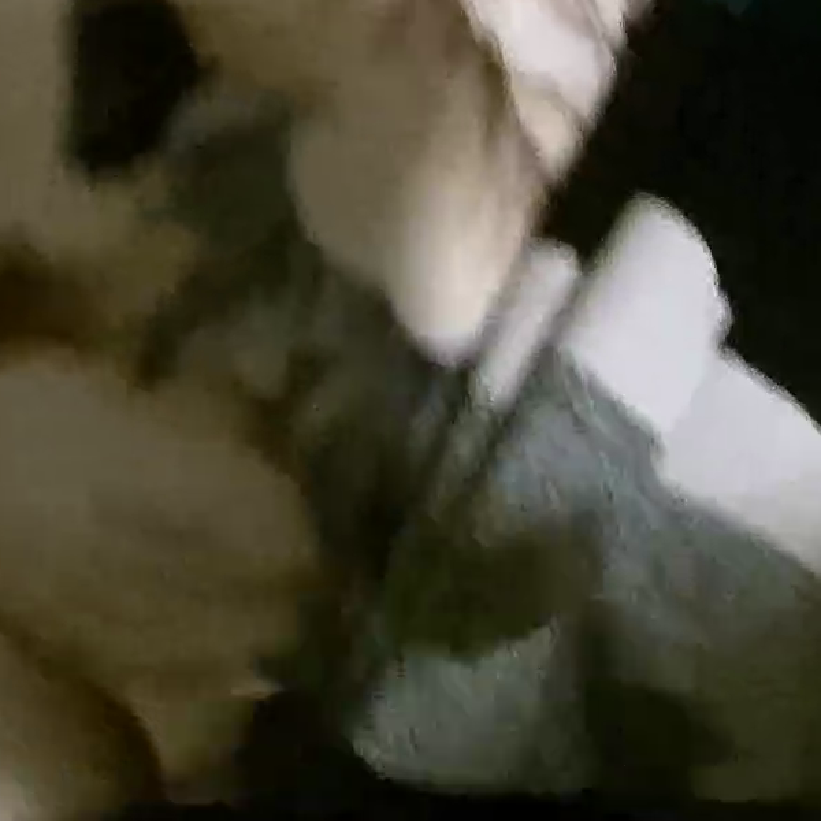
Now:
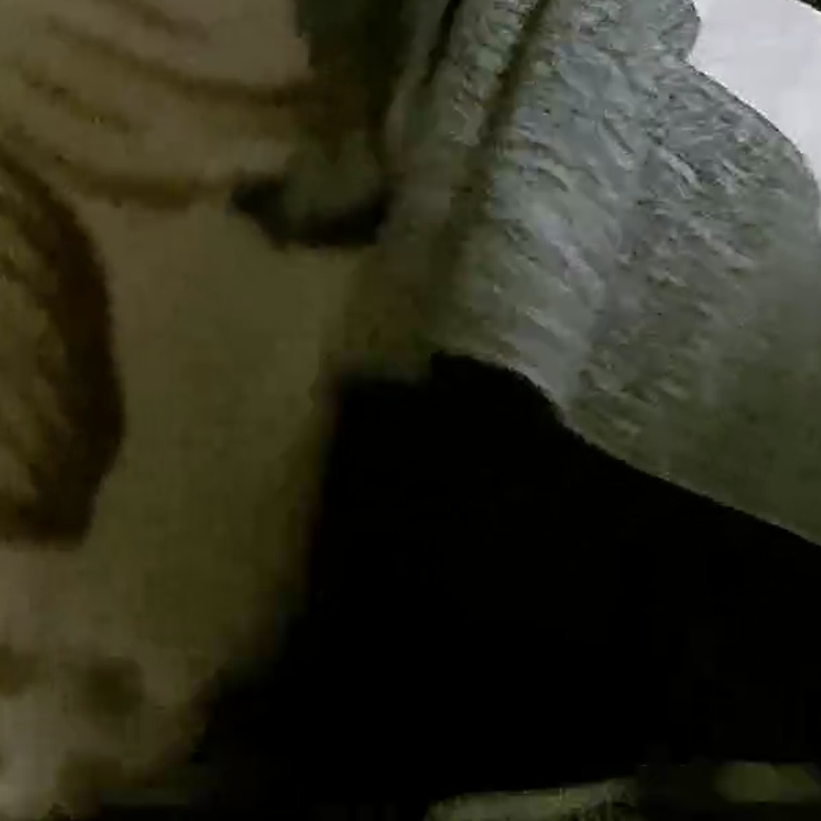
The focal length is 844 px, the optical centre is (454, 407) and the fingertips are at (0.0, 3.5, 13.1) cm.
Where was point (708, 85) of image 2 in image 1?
[668, 502]
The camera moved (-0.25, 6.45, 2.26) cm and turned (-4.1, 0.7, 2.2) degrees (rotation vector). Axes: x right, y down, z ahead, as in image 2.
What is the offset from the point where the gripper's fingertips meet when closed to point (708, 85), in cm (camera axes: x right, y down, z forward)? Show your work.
Same point in image 1: (668, 502)
Lens distortion: too large to triangulate
Estimated depth: about 15.5 cm
Right of the camera: about 5.1 cm
Down from the camera: about -6.4 cm
Offset = (right, down, depth) - fingertips = (5.1, -6.4, 15.5) - (0.0, 3.5, 13.1) = (5.1, -9.9, 2.4) cm
Between the fingers? no
